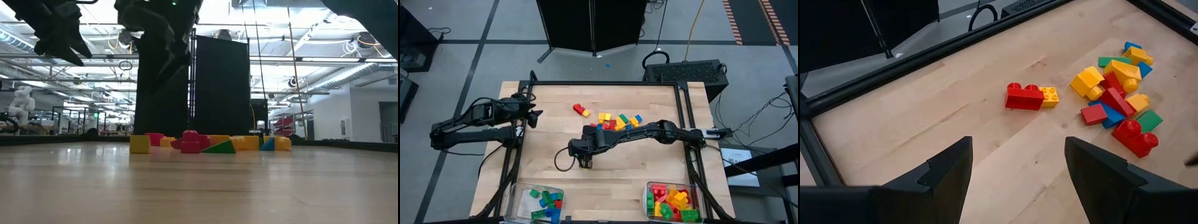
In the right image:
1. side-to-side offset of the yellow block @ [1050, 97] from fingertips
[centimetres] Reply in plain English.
Measured left/right from the fingertips, the yellow block @ [1050, 97] sits 7.9 centimeters right.
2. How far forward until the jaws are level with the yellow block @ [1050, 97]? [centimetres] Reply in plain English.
Looking down the gripper's axis, the fingertips are behind the yellow block @ [1050, 97] by 25.8 centimeters.
